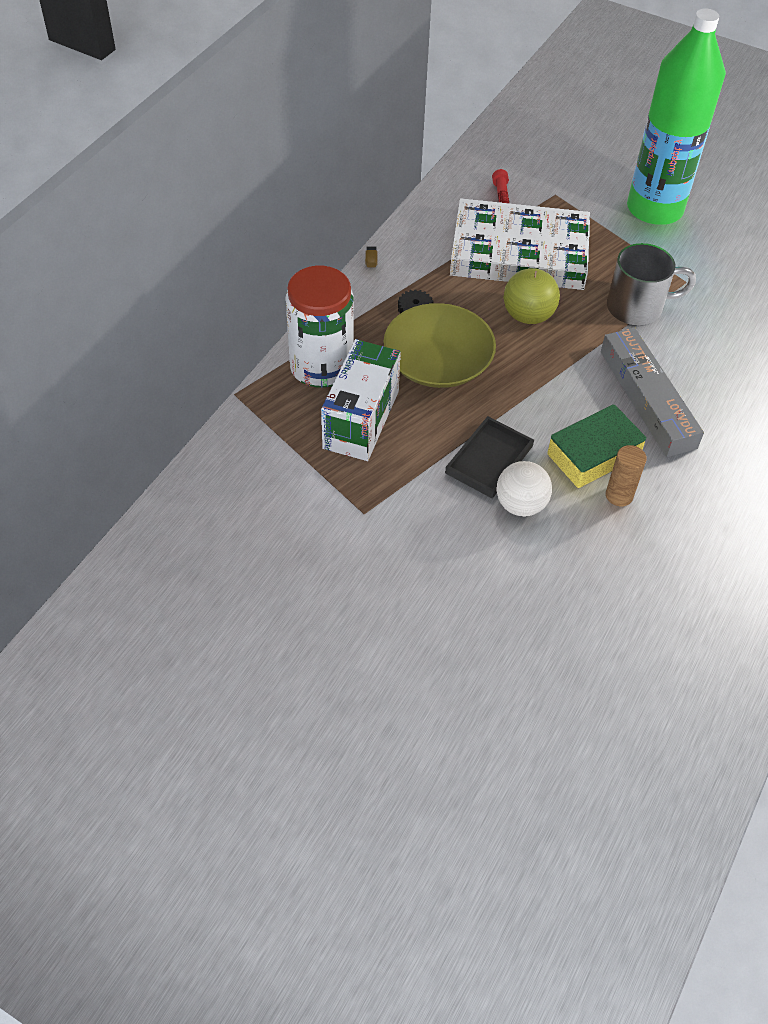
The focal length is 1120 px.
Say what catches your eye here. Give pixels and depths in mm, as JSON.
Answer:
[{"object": "book", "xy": [520, 242], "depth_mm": 1618}]

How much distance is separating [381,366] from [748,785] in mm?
649

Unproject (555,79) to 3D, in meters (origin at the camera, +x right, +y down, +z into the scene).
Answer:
(0.292, -0.736, 1.913)

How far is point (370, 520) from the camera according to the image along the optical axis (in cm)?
136.8

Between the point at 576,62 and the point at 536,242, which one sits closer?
the point at 536,242

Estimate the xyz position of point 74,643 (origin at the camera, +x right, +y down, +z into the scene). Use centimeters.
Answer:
(-34.7, 14.8, 126.1)

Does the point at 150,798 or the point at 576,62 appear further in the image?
the point at 576,62

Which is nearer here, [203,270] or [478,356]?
[478,356]

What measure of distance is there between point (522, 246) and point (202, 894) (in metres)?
0.987

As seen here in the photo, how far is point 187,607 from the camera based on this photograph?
1291 mm

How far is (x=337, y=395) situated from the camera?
1378mm

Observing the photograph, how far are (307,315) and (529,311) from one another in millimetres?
323

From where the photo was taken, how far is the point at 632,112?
6.113 ft

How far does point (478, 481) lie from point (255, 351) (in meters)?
0.967

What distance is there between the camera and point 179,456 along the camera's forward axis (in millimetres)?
1419

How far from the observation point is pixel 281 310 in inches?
89.37

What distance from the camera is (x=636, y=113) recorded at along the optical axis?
6.109 ft

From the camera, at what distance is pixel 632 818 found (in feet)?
3.795
